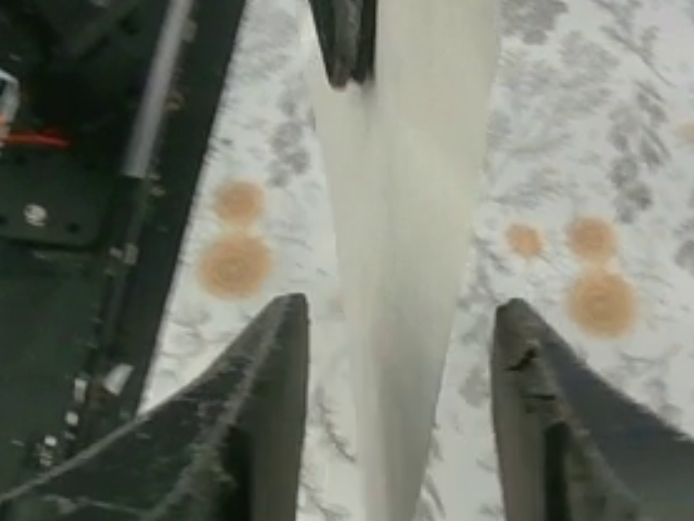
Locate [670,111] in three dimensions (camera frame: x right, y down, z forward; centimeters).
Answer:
(20.2, -9.3, 59.6)

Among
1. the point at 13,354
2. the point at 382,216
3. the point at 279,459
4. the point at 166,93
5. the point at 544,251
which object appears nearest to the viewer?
the point at 279,459

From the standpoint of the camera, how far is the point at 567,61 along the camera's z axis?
613mm

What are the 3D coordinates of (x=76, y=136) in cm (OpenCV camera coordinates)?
(-15.3, -7.1, 56.6)

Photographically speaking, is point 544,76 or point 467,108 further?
point 544,76

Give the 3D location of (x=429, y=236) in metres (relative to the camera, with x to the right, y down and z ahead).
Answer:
(0.012, -0.003, 0.137)

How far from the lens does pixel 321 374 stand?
515 mm

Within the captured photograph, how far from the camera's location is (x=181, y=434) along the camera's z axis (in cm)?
9.6

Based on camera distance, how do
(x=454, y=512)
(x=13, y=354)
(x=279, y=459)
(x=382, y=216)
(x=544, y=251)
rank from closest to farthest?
(x=279, y=459) → (x=382, y=216) → (x=454, y=512) → (x=13, y=354) → (x=544, y=251)

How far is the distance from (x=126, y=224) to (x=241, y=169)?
0.237 ft

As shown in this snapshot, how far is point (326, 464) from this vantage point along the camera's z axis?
0.493 m

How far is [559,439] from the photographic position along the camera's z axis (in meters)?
0.092

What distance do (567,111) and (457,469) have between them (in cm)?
23.5

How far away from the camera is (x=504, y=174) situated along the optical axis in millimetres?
574

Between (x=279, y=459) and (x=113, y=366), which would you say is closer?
(x=279, y=459)

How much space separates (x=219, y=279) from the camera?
0.540 meters

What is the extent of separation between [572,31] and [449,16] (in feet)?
1.714

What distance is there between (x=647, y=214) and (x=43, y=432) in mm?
348

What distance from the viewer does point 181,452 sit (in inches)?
3.59

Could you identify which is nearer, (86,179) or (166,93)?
(86,179)

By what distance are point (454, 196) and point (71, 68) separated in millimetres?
424

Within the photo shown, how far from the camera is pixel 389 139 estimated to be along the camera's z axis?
0.148 meters

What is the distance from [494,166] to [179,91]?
19.7 centimetres
